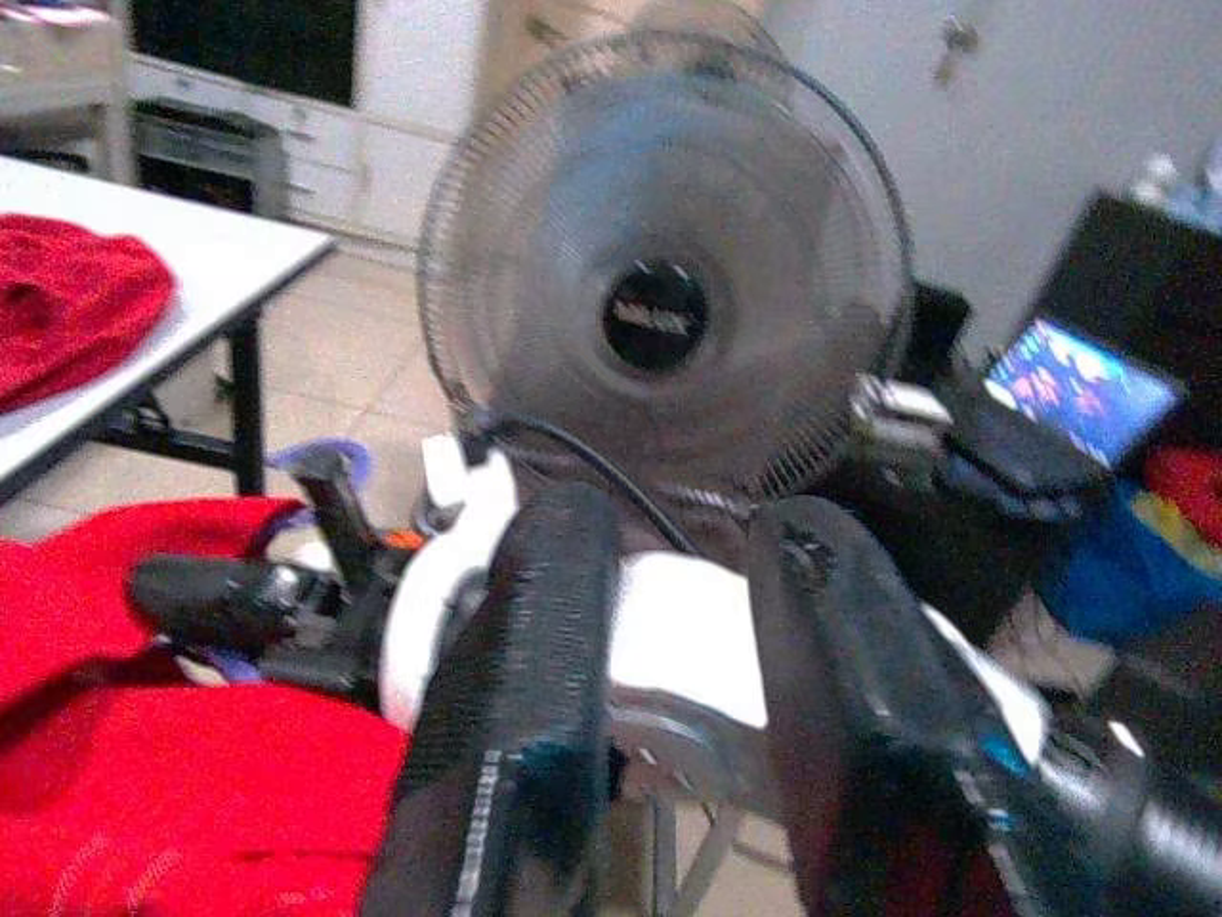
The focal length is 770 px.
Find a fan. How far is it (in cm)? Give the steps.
Position in the image: (663, 268)
Endpoints: (446, 170), (902, 346)
Span in the image = √((902 − 446)² + (346 − 170)²) = 489 px
Real span ≈ 46.6 cm
Depth = focal length × real span / span in the image = 770 × 46.6 / 489 = 73.4 cm
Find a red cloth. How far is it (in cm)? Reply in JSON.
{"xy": [83, 295], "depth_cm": 48.9}
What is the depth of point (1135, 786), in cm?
18.8
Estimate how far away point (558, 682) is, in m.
0.062
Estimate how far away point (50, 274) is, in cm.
50.5
